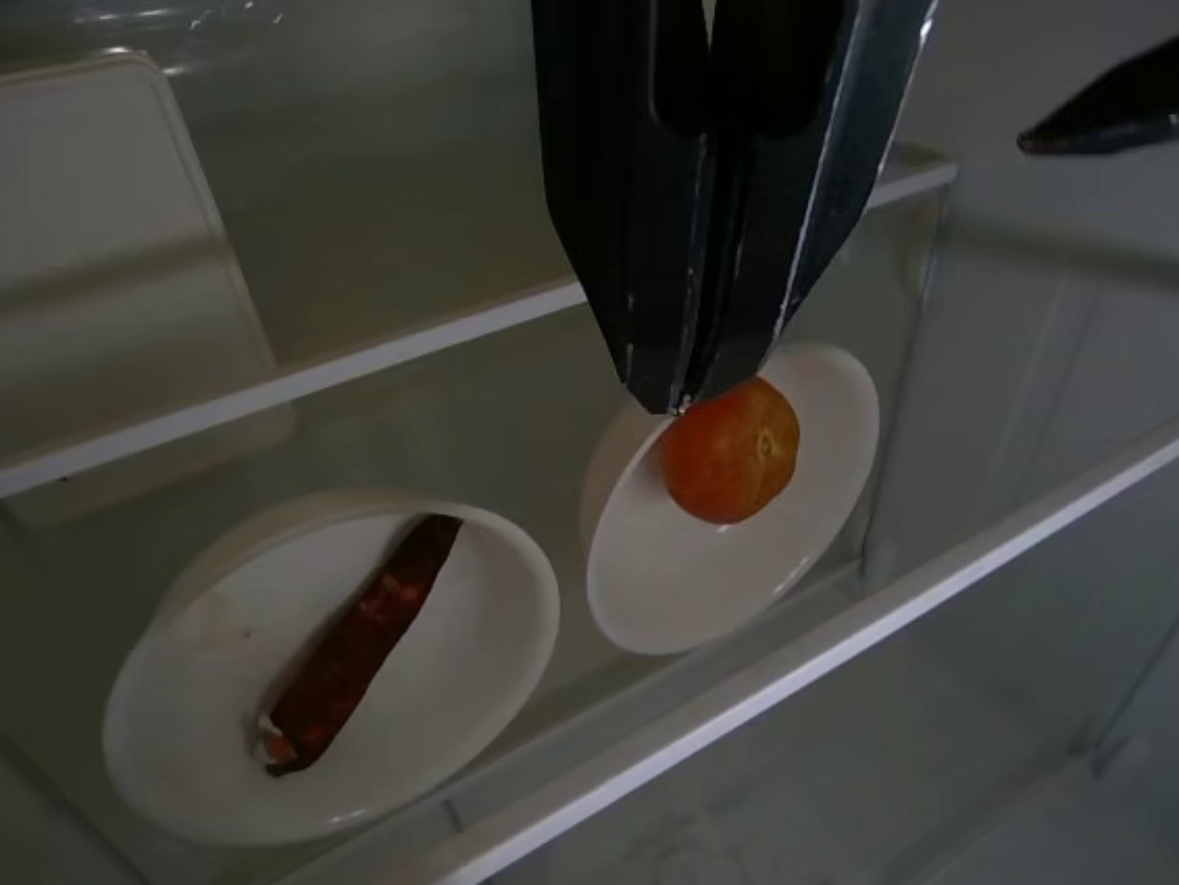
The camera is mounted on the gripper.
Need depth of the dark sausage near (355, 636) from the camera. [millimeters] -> About 308 mm.
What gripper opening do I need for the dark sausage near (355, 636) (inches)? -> Looks like 0.9 in.
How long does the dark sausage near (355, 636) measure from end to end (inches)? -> Roughly 4.8 in.
